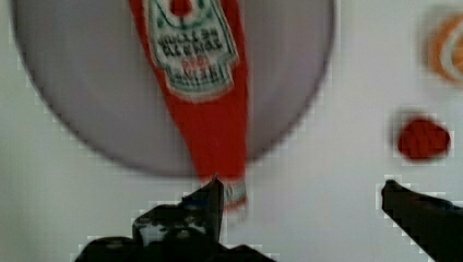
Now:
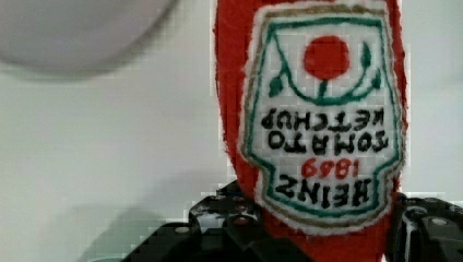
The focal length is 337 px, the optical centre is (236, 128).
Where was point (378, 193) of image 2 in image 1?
moved
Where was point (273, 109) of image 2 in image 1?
moved
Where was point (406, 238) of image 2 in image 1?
on the gripper
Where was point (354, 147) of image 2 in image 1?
moved
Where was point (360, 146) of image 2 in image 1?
moved
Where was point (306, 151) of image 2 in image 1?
moved
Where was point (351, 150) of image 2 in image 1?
moved
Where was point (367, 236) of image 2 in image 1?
moved
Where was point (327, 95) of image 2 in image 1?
moved
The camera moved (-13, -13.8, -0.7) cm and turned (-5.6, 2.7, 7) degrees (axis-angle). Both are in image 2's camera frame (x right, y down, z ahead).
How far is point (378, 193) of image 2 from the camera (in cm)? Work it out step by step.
Same point in image 1: it moved, so can't triangulate
Depth ≈ 13.3 cm
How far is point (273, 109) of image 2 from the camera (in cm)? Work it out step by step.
Same point in image 1: it moved, so can't triangulate
Depth ≈ 12.8 cm
